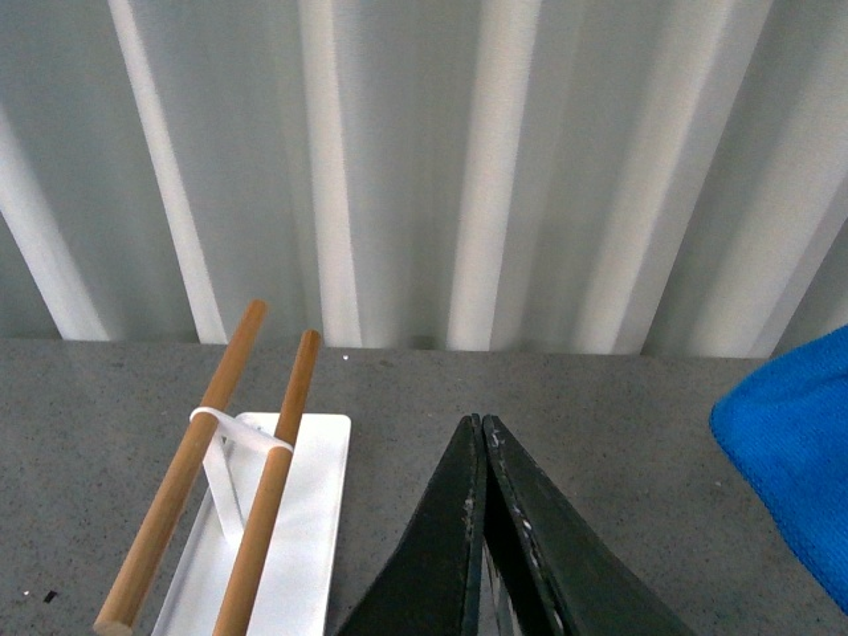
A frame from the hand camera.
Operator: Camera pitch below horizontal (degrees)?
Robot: 33
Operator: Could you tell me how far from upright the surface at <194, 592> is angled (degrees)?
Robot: 88
